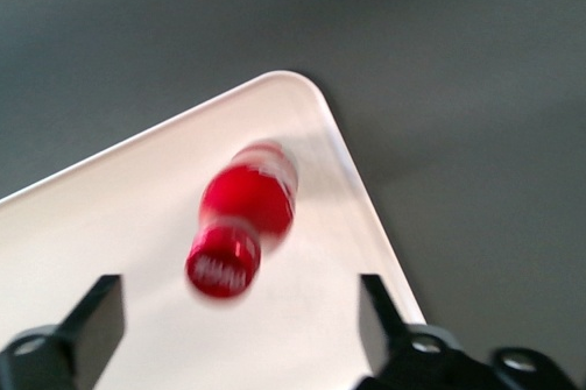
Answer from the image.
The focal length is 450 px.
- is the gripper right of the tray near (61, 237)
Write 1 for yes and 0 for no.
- 1
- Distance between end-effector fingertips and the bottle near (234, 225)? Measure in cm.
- 5 centimetres.
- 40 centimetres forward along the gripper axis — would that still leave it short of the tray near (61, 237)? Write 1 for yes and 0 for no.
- 0
